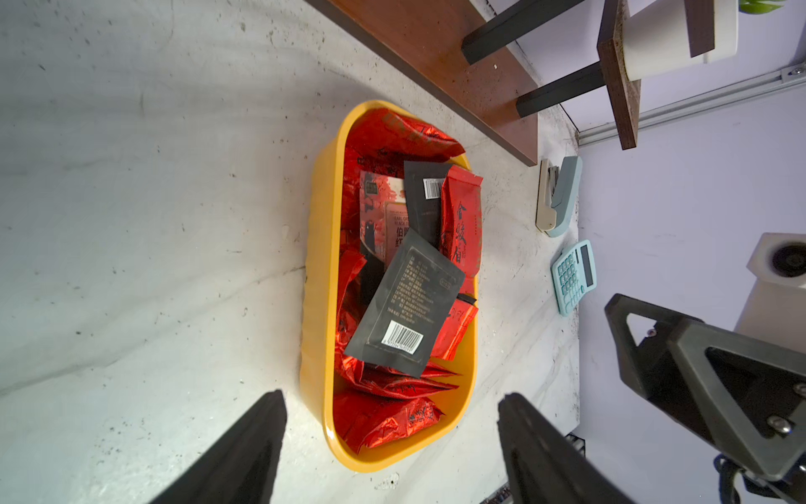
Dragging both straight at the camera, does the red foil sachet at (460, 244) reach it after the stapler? No
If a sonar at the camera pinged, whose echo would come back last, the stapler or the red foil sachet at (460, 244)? The stapler
